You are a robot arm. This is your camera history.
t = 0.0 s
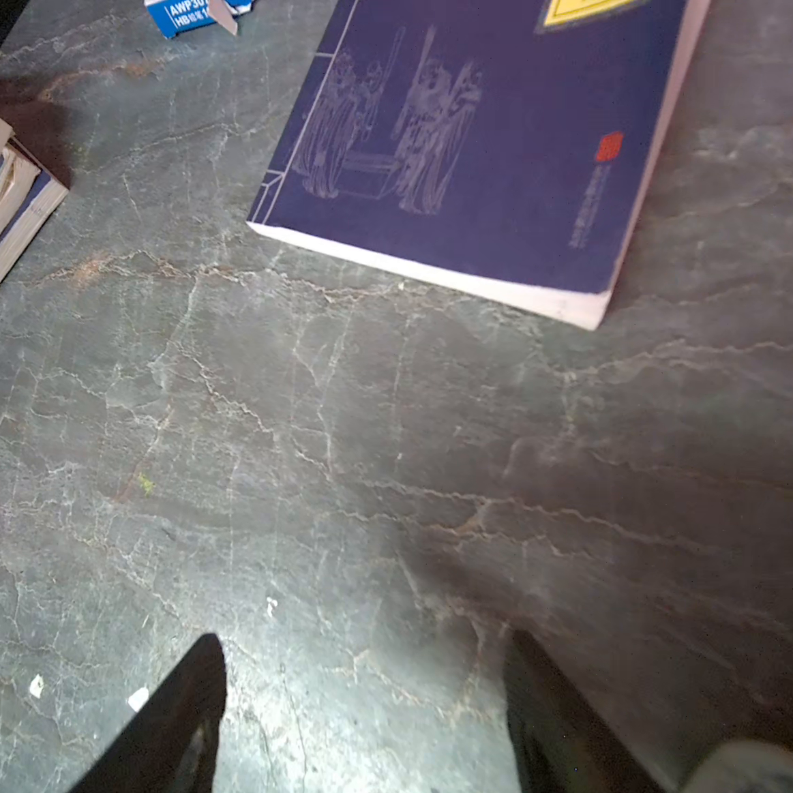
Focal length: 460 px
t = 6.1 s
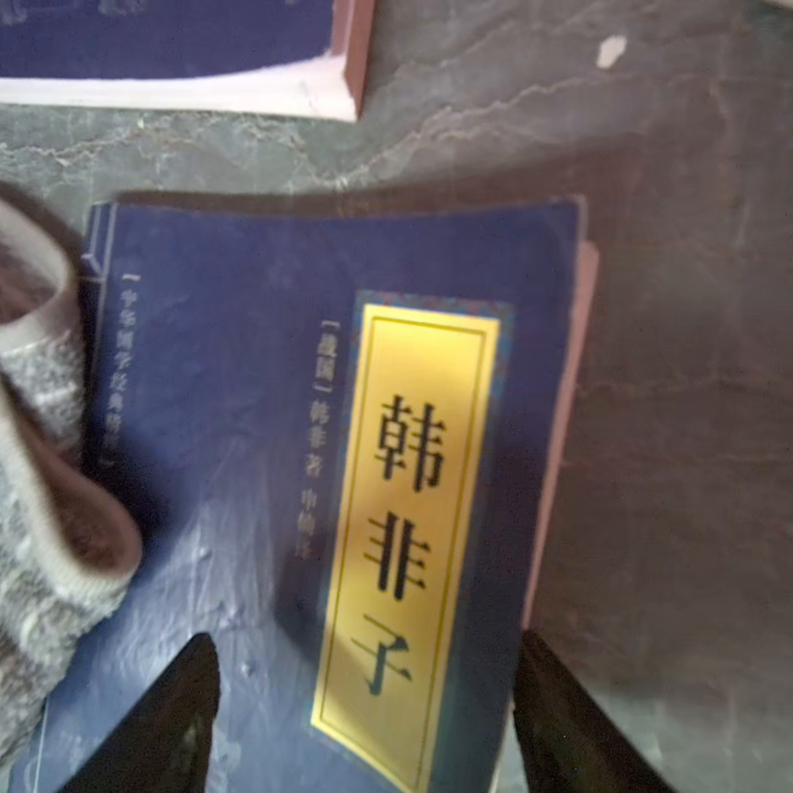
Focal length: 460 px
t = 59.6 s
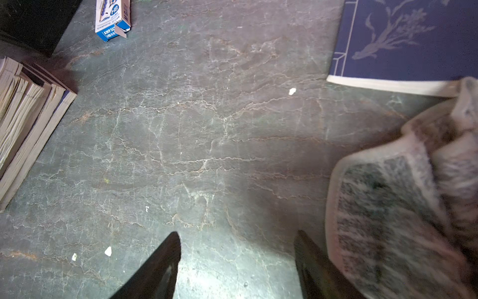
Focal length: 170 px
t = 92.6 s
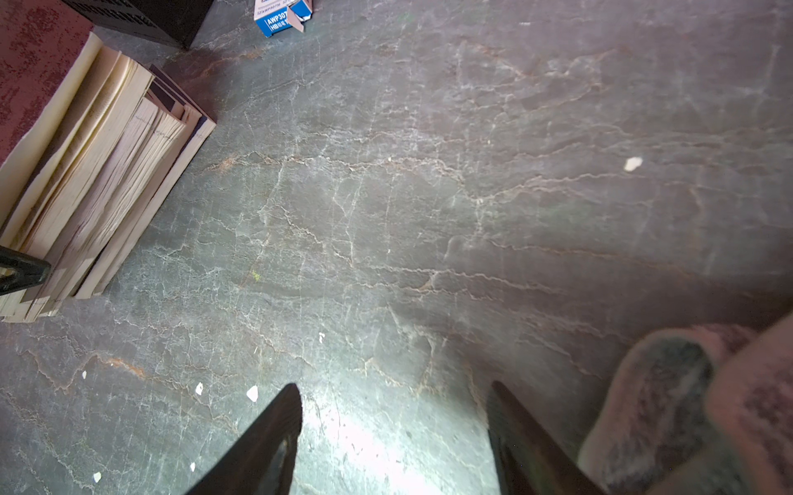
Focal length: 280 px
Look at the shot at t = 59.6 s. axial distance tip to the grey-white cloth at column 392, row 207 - 2.3cm.
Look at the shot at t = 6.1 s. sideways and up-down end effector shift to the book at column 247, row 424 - 3.0cm to the left, 3.1cm up.
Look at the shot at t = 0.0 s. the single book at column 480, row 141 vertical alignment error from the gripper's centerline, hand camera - 9.2cm up.
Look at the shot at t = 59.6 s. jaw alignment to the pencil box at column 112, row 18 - 18.0cm to the left, 13.5cm up.
